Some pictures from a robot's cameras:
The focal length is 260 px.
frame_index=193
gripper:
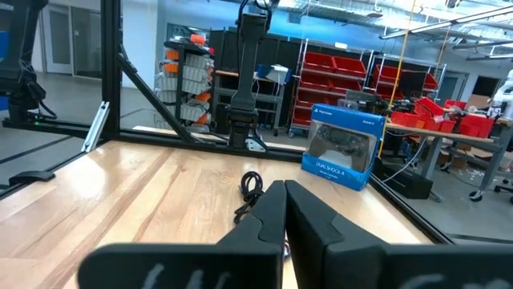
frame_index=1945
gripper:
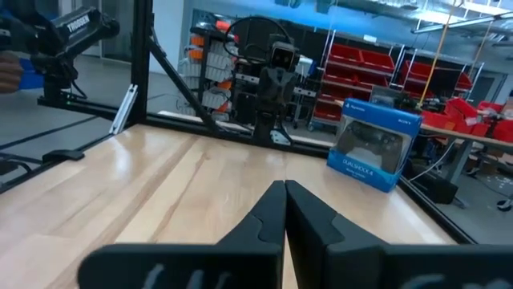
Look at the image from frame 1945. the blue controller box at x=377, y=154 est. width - 0.166 m.
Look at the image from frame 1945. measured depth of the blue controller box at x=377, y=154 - 0.616 m.
